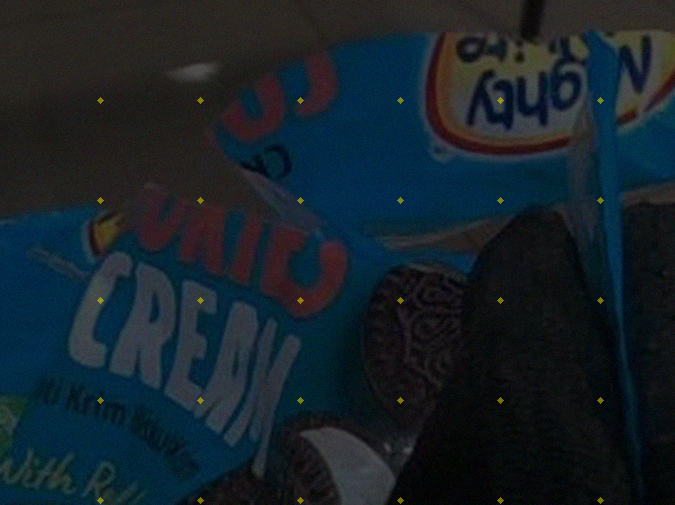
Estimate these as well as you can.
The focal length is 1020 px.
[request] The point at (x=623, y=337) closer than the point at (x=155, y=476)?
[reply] Yes
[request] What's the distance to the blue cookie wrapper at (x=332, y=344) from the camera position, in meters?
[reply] 0.129 m
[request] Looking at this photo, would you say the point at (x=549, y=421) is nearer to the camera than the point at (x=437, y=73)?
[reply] Yes
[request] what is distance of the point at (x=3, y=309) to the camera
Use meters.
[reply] 0.156 m
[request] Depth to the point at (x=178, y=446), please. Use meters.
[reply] 0.137 m
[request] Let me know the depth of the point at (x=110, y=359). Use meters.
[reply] 0.148 m
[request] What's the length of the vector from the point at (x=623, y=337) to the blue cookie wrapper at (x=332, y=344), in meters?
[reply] 0.062 m
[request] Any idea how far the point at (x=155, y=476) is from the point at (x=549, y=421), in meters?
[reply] 0.084 m
